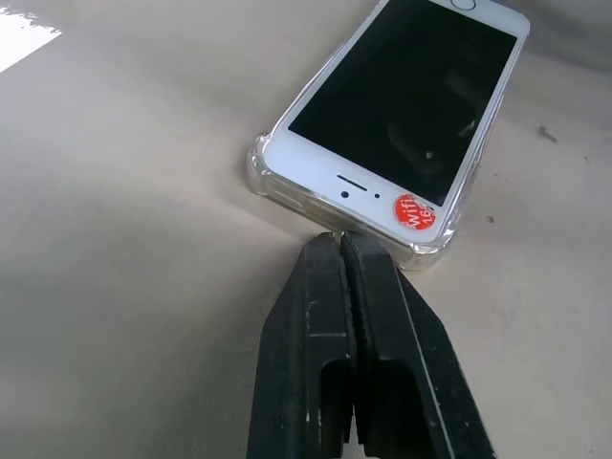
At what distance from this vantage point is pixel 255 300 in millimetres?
94

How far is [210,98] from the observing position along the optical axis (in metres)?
0.119

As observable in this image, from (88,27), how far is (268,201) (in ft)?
0.288

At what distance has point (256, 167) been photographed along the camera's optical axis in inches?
4.02

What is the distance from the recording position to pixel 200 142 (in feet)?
0.366

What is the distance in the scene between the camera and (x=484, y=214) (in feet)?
0.378

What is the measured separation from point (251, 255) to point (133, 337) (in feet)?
0.111

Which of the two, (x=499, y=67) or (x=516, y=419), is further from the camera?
(x=499, y=67)

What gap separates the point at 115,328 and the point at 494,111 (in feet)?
0.427

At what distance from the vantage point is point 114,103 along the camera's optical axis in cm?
11.3

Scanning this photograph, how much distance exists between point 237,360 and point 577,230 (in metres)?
0.110

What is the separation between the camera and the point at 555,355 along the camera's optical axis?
0.099m

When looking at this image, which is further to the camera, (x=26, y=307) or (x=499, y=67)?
(x=499, y=67)

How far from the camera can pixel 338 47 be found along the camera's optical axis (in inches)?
5.12

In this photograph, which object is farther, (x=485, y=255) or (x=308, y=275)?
(x=485, y=255)

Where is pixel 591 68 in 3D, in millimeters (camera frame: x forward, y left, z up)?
(149, -115, 66)

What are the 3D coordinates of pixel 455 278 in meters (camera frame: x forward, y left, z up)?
(0.106, -0.042, -0.013)
